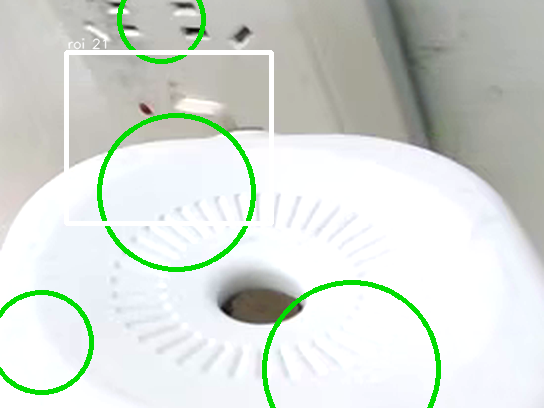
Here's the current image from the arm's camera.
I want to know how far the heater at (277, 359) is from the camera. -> 0.068 meters.
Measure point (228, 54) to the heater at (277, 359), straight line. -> 0.117 meters.
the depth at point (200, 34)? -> 0.175 meters.
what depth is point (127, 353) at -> 0.066 meters.
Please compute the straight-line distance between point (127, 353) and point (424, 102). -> 0.126 meters.
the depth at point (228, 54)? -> 0.174 meters.
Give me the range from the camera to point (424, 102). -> 0.178 meters.
